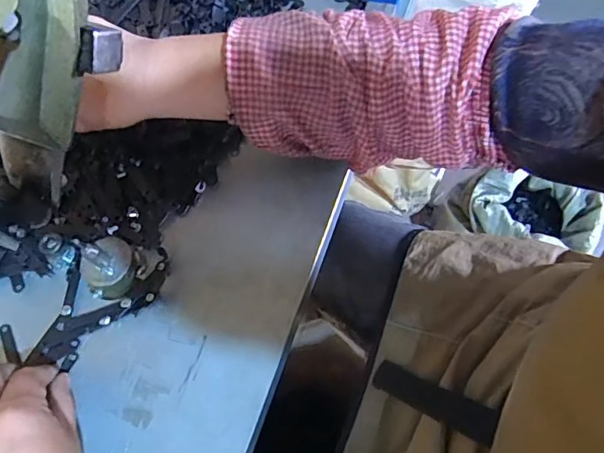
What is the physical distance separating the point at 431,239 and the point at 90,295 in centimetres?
38.4

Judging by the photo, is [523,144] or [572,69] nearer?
[572,69]

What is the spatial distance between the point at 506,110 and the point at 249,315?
234 millimetres

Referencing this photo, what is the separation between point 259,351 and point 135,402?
0.310 feet

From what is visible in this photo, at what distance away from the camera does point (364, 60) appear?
31.7 cm

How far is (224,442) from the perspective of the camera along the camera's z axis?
341 mm

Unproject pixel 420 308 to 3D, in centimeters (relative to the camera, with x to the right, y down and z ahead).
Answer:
(14.1, 9.7, 56.3)

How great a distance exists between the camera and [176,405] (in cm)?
35.3

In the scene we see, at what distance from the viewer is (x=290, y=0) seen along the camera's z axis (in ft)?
1.60

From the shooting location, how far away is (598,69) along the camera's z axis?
259 mm

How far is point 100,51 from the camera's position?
8.80 inches

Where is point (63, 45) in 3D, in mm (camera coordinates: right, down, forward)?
(-107, -82, 218)

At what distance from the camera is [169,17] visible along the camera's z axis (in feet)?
1.53

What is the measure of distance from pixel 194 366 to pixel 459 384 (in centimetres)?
27.9

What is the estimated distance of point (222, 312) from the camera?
37.5 centimetres

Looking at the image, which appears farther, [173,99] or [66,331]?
[66,331]

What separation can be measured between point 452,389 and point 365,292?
0.538ft

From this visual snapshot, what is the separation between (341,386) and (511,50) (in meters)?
0.68

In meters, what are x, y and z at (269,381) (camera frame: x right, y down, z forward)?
(-0.024, 0.114, 0.357)

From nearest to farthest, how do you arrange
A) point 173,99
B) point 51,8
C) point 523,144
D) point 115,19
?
point 51,8
point 523,144
point 173,99
point 115,19

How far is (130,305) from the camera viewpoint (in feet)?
1.23

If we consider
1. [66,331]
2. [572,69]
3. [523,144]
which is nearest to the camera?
[572,69]

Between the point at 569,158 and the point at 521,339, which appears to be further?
the point at 521,339
